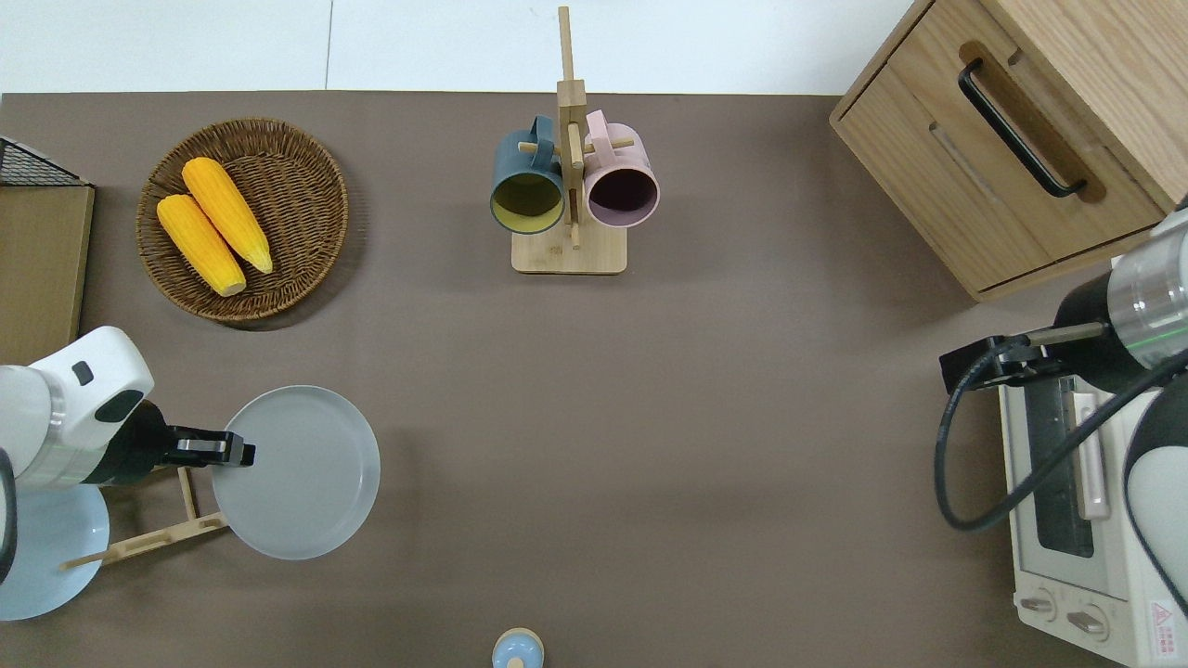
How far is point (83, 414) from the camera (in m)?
0.459
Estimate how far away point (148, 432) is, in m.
0.526
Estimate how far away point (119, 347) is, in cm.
48.2
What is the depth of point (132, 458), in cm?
51.5
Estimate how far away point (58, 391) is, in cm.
46.1
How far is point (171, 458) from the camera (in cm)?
56.6
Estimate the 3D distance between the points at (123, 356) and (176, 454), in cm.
11.4
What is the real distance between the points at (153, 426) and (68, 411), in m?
0.078
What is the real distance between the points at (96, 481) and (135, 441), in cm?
4.2
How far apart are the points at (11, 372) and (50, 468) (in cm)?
7.2
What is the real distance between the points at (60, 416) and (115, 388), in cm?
3.6
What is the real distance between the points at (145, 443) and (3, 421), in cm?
10.9
